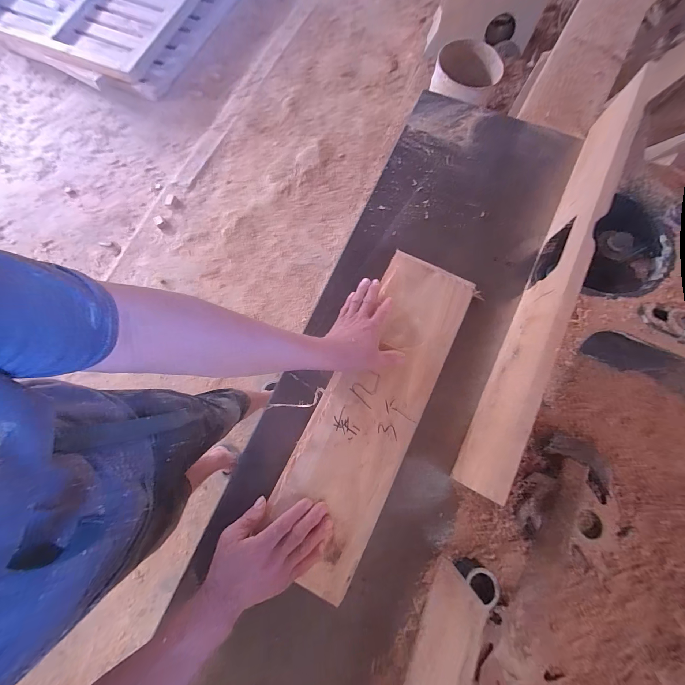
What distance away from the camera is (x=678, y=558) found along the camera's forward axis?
0.41 m

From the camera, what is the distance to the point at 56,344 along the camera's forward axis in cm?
21.2

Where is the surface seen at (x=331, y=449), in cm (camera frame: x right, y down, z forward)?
(-1.7, 16.3, 44.4)

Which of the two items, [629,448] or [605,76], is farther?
[605,76]

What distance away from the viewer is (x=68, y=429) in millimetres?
381

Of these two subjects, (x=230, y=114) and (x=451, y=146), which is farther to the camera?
(x=230, y=114)

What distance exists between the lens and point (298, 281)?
1.37 m

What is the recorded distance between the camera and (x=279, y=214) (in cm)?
148.0

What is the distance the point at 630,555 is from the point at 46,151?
285.6 centimetres

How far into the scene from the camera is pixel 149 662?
30.4cm

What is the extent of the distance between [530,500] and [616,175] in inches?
20.00

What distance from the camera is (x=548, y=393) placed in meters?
0.37

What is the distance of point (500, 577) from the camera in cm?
41.2

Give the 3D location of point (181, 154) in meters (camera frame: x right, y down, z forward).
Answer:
(-0.927, -1.078, 1.678)

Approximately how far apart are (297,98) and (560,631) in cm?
236.2

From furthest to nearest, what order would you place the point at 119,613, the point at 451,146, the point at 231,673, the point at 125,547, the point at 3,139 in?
1. the point at 3,139
2. the point at 119,613
3. the point at 451,146
4. the point at 125,547
5. the point at 231,673

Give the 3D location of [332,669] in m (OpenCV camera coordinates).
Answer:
(-0.013, 0.437, 0.389)

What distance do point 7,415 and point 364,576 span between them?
1.472ft

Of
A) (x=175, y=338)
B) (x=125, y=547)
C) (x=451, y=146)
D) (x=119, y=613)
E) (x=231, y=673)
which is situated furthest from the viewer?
(x=119, y=613)

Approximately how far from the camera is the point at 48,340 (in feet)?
0.68

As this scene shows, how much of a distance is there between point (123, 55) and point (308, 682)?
9.274 ft

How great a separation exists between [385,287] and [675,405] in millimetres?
510

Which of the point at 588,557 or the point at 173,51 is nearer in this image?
the point at 588,557
